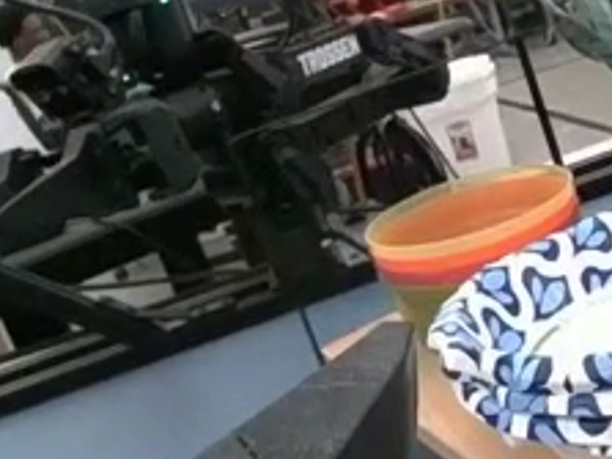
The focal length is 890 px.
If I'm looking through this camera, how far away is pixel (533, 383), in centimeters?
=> 30.0
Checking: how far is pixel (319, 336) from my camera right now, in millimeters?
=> 731
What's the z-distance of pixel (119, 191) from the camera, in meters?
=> 0.610
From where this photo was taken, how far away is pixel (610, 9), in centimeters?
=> 57.4
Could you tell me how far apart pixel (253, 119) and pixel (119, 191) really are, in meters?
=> 0.149
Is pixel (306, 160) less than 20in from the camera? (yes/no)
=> no
